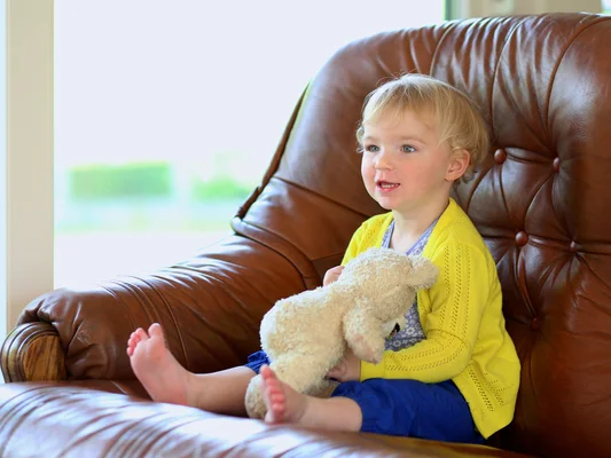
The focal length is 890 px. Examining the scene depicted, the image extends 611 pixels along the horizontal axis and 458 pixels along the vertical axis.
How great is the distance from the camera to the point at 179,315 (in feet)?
5.57

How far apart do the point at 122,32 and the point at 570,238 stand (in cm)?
123

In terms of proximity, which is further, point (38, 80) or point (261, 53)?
point (261, 53)

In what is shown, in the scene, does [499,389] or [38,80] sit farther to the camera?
[38,80]

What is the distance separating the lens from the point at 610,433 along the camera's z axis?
152 cm

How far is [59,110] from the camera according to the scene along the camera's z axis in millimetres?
2143

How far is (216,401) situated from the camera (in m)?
1.50

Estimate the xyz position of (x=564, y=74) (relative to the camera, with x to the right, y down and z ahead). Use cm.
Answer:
(49, -29, 170)

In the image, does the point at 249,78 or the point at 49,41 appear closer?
the point at 49,41

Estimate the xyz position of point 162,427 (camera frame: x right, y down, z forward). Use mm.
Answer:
(-194, 270, 1211)

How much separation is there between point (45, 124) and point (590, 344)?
1.21 meters

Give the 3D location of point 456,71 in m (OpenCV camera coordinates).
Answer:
(0.32, -0.33, 1.88)

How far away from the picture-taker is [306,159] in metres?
2.01

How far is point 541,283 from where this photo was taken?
1.70 m

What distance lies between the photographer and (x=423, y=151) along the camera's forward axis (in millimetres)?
1625

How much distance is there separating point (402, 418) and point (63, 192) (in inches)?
44.8

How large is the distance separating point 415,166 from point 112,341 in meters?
0.63

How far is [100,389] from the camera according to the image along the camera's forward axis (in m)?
1.44

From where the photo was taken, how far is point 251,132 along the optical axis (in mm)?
2620

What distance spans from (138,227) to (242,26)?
0.64 metres

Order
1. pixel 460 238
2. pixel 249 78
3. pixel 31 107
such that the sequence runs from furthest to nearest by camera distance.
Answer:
pixel 249 78, pixel 31 107, pixel 460 238

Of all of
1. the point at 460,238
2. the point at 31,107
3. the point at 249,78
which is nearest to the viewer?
the point at 460,238

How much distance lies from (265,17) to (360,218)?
871 millimetres
